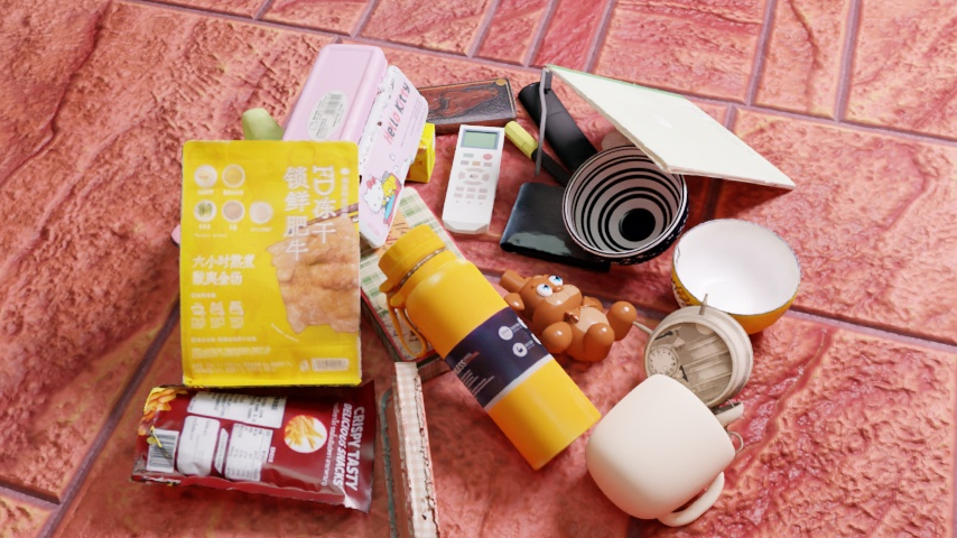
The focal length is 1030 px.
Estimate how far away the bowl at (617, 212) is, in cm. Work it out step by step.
Endpoints: (562, 206), (688, 207)
Physical span ≈ 12.4 cm
Span in pixels = √((688 − 562)² + (207 − 206)²) = 126 px
Depth = focal length × physical span / span in pixels = 1030 × 12.4 / 126 = 101.4 cm
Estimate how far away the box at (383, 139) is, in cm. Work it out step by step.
Endpoints: (417, 90), (363, 249)
Physical span ≈ 16.9 cm
Span in pixels = √((417 − 363)² + (249 − 90)²) = 168 px
Depth = focal length × physical span / span in pixels = 1030 × 16.9 / 168 = 103.6 cm
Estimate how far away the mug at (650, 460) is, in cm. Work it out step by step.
Endpoints: (612, 407), (711, 506)
Physical span ≈ 11.7 cm
Span in pixels = √((711 − 612)² + (506 − 407)²) = 140 px
Depth = focal length × physical span / span in pixels = 1030 × 11.7 / 140 = 86.1 cm
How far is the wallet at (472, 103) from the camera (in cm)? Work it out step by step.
Endpoints: (428, 111), (515, 101)
Physical span ≈ 10.1 cm
Span in pixels = √((515 − 428)² + (111 − 101)²) = 88 px
Depth = focal length × physical span / span in pixels = 1030 × 10.1 / 88 = 118.2 cm
